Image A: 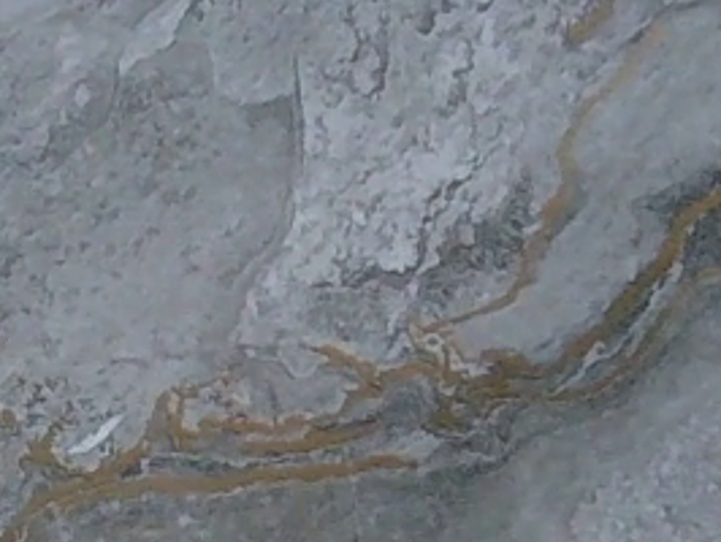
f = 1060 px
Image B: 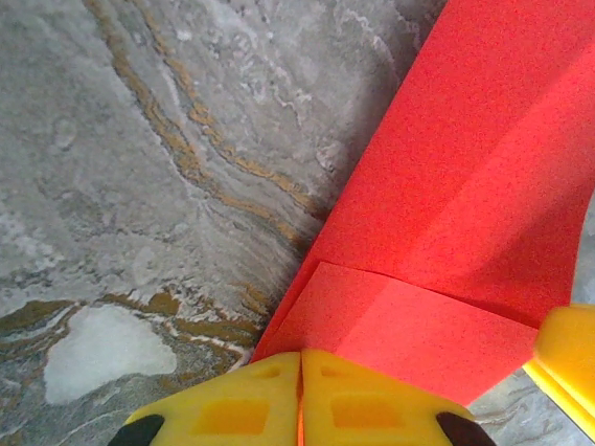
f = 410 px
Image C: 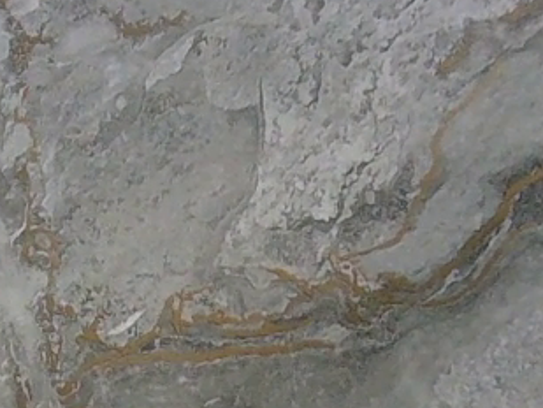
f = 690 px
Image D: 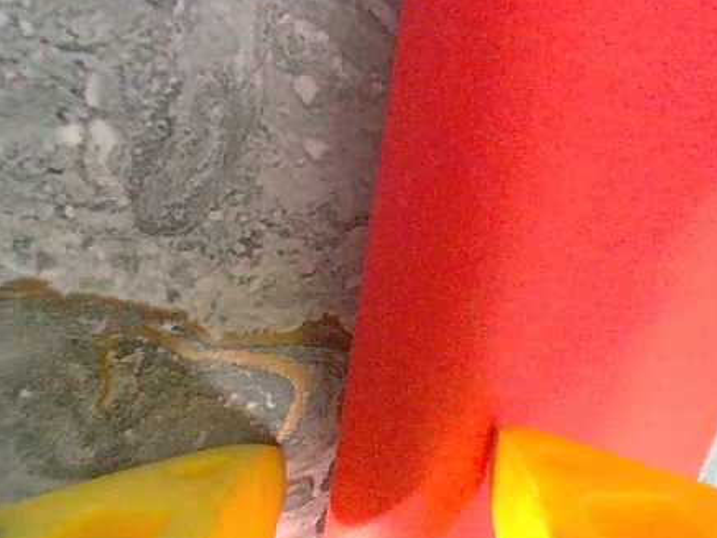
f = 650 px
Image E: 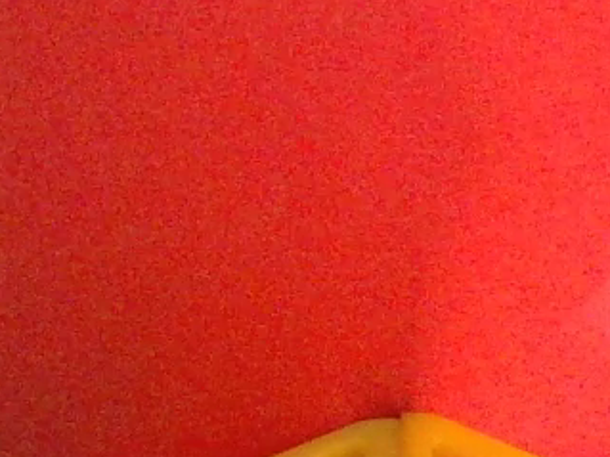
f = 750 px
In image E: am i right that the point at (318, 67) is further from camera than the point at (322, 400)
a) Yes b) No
b
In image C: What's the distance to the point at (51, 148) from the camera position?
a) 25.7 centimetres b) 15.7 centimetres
b
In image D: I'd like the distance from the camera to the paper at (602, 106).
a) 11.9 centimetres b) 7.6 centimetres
b
